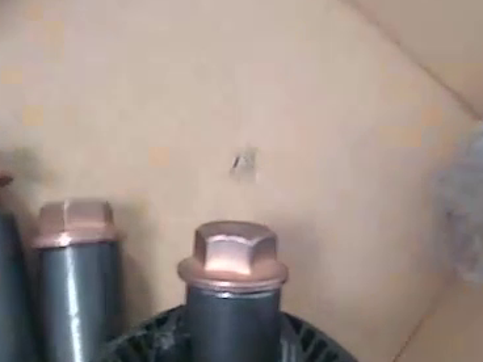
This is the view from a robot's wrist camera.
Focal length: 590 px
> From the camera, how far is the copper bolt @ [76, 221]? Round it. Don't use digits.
twelve centimetres
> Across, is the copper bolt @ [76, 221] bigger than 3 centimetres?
no
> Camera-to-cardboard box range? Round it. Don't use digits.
fourteen centimetres
